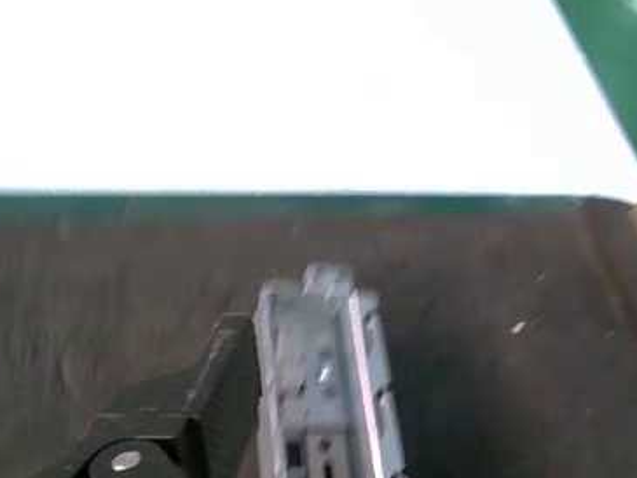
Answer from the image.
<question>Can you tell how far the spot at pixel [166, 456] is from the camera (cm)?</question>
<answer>about 11.9cm</answer>
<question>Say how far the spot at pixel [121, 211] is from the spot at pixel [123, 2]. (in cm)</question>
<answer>about 19.4cm</answer>
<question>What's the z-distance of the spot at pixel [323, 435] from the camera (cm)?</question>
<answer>about 20.8cm</answer>
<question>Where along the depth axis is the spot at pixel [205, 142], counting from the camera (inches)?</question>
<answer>about 14.9in</answer>
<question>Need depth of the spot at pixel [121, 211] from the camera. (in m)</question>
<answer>about 0.261m</answer>
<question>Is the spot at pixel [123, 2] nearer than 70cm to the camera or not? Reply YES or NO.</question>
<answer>YES</answer>
